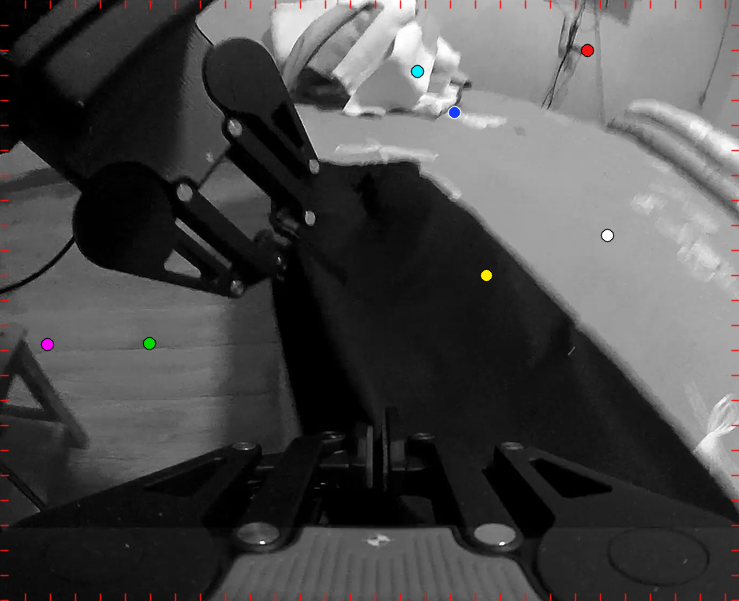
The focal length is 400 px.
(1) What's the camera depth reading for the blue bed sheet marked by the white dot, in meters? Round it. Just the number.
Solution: 0.39
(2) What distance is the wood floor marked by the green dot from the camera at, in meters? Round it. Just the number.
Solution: 0.79
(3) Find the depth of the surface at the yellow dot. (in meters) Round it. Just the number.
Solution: 0.26
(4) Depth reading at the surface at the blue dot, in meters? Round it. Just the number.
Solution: 0.67
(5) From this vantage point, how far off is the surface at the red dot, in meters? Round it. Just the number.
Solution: 1.34
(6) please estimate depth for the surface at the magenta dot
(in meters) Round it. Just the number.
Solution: 0.73
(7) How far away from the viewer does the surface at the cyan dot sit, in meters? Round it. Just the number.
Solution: 0.57
